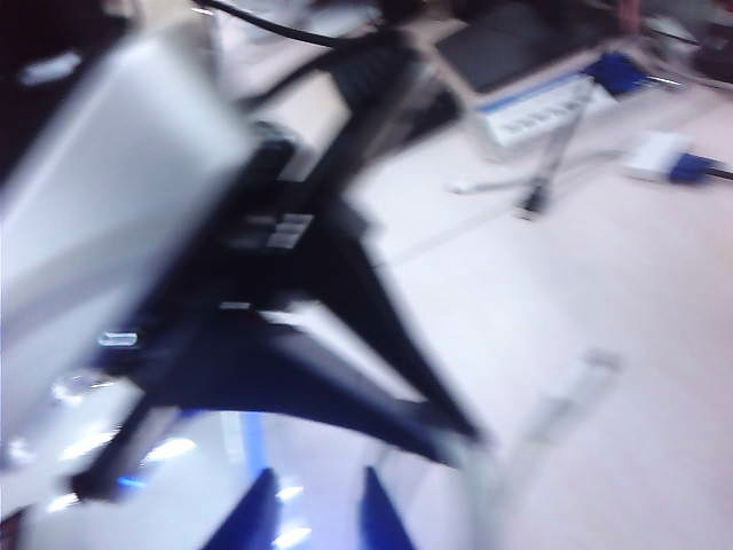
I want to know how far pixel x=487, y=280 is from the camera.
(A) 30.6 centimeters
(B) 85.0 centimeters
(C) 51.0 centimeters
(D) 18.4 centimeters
(C) 51.0 centimeters

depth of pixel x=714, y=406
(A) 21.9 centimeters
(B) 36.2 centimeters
(B) 36.2 centimeters

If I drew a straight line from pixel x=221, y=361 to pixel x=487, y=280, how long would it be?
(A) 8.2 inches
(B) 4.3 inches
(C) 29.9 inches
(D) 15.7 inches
(D) 15.7 inches

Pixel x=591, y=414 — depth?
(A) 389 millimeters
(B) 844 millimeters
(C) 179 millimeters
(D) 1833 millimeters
(A) 389 millimeters

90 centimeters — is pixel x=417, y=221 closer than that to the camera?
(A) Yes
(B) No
(A) Yes

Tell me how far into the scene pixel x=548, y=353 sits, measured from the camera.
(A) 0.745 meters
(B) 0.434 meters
(B) 0.434 meters

